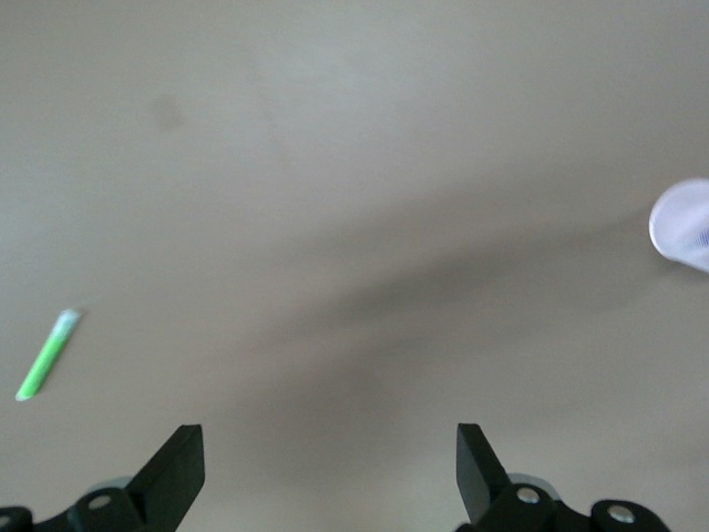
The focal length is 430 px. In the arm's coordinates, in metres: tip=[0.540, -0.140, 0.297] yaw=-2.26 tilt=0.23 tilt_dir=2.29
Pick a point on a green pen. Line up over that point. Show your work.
Green pen: at (68, 320)
Spot straight below the gripper: (358, 241)
Error right in the image ≈ -0.329 m
Error up in the image ≈ -0.087 m
Image right, in the arm's axes = (cos(yaw), sin(yaw)) = (cos(-2.26), sin(-2.26)) = (-0.636, -0.772)
Image up, in the arm's axes = (-sin(yaw), cos(yaw)) = (0.772, -0.636)
Move = error right × image right + error up × image up = -0.329 × (-0.636, -0.772) + (-0.087) × (0.772, -0.636) = (0.142, 0.309) m
New position = tip + move = (0.540, -0.140) + (0.142, 0.309) = (0.682, 0.169) m
Length of the move = √(0.142² + 0.309²) = 0.340 m
Already lined up (within 0.02 m)? 0.340 ≥ 0.02, so no
